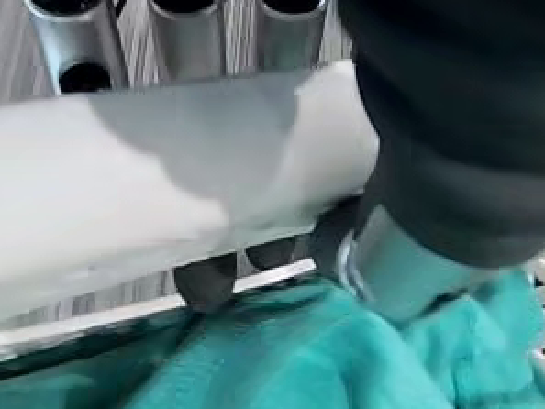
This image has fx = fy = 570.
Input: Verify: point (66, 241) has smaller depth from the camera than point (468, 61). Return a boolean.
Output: False
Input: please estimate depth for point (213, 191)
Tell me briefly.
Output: 0.102m, roughly.
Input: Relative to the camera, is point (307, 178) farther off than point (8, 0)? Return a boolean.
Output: False
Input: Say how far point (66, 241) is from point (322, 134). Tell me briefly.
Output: Straight line: 0.049m.
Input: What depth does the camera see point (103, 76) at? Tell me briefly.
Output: Around 0.127m.
